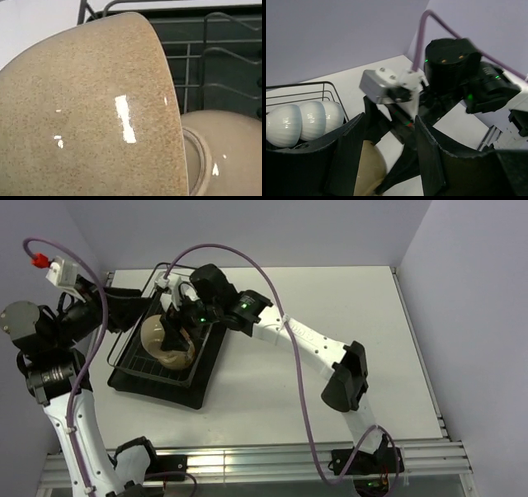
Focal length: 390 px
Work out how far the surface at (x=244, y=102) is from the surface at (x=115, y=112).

approx 315mm

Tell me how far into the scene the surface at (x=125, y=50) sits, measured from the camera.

The surface at (x=125, y=50) sits about 111mm away.

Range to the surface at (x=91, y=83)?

Maybe 105mm.

